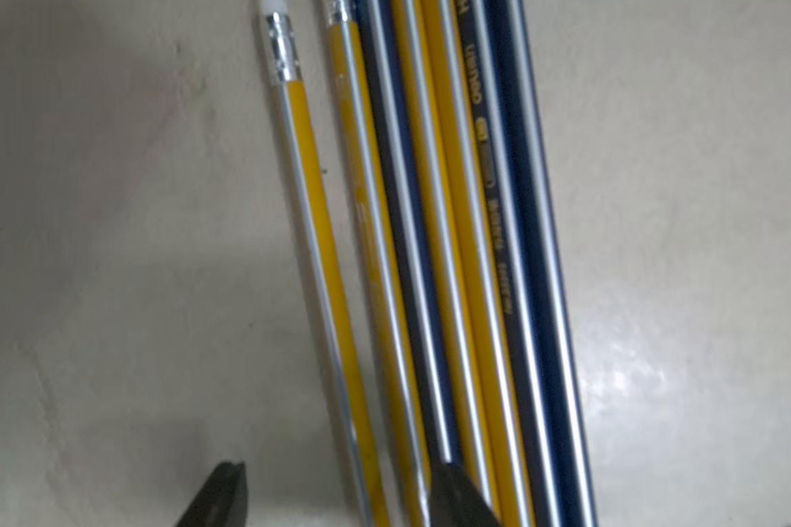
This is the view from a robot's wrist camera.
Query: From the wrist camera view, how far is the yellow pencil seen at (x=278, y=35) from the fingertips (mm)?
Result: 91 millimetres.
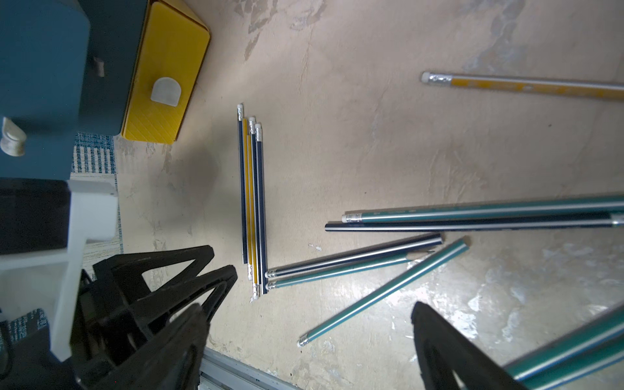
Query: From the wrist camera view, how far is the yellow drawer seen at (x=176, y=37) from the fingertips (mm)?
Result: 347 millimetres.
